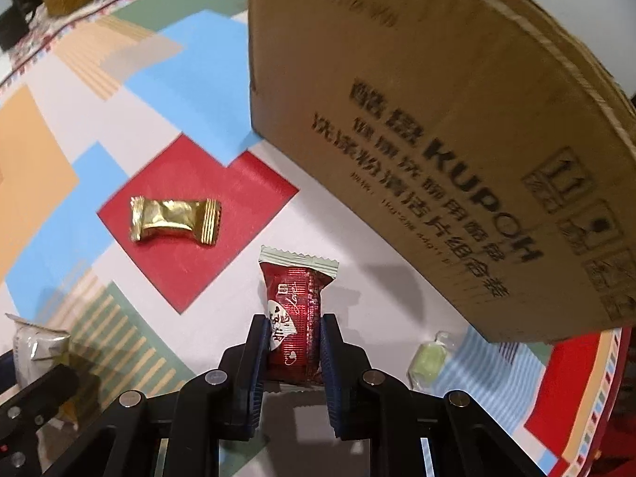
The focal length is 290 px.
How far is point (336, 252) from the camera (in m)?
0.173
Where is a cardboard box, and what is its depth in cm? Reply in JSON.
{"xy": [407, 73], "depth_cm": 8.0}
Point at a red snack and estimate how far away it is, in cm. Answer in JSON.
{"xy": [295, 278], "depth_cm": 11.8}
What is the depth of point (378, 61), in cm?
8.4
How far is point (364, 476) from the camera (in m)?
0.130
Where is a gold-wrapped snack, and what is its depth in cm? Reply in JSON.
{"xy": [194, 219], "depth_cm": 16.5}
